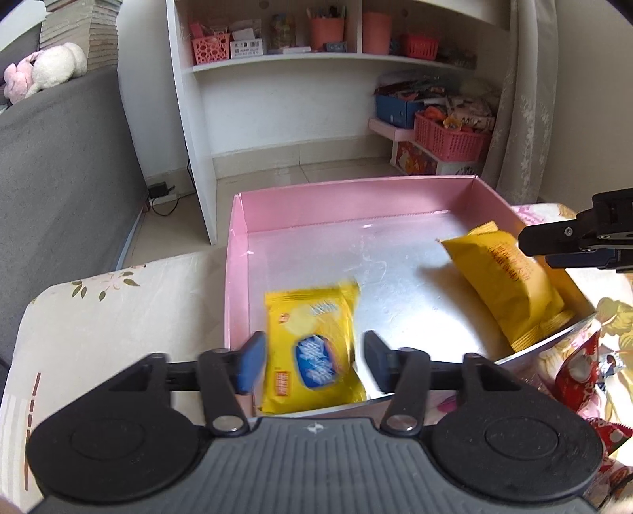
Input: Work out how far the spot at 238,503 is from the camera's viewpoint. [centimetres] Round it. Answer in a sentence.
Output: I'd say 4 cm.
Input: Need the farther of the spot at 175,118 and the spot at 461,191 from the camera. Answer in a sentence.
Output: The spot at 175,118 lies farther out.
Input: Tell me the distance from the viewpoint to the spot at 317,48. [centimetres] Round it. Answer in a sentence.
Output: The spot at 317,48 sits about 71 cm away.
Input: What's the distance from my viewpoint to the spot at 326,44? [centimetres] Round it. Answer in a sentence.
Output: Its depth is about 70 cm.
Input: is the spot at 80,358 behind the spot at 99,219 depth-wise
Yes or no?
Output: No.
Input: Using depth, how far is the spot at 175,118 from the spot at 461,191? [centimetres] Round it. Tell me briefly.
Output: 91 cm
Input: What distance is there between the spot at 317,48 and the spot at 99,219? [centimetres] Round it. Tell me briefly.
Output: ~77 cm
